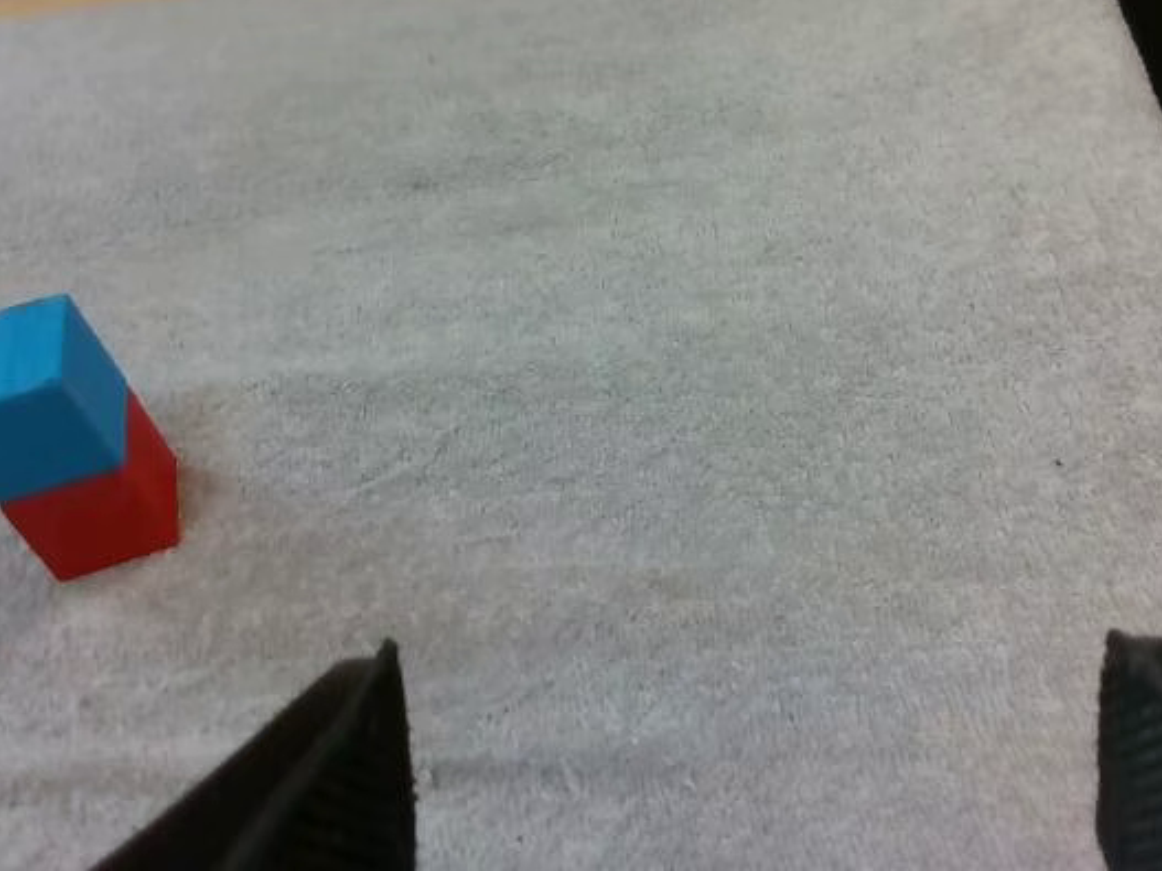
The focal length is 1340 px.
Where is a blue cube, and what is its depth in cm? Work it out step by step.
Location: (40, 391)
Opposite edges: (9, 310), (59, 486)
Span in pixels = sqrt((59 - 9)**2 + (486 - 310)**2) = 183 px
Physical span ~ 5.5 cm
Depth = focal length * physical span / span in pixels = 1340 * 5.5 / 183 = 40.3 cm
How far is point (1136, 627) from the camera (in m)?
0.37
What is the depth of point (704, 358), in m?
0.46
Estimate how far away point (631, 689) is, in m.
0.38
